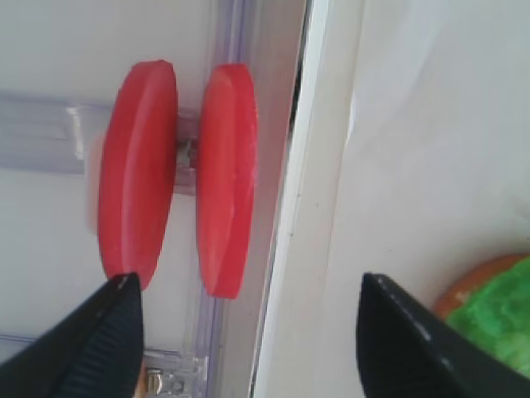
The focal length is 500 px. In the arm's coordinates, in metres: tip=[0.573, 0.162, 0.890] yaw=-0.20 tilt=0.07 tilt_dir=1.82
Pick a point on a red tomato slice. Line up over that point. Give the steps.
Red tomato slice: pixel (226, 175)
Spot straight below the gripper: (252, 250)
Error right in the picture ≈ -0.008 m
Error up in the picture ≈ 0.022 m
Picture right, in the arm's axes = (cos(yaw), sin(yaw)) = (cos(-0.20), sin(-0.20)) = (0.980, -0.199)
Picture up, in the arm's axes = (-sin(yaw), cos(yaw)) = (0.199, 0.980)
Move = error right * picture right + error up * picture up = -0.008 * (0.980, -0.199) + 0.022 * (0.199, 0.980) = (-0.003, 0.023) m
Goal = tip + move = (0.573, 0.162) + (-0.003, 0.023) = (0.570, 0.185) m
Length of the move = sqrt((-0.003)^2 + 0.023^2) = 0.023 m
Already lined up (within 0.02 m)? 0.023 >= 0.02, so no
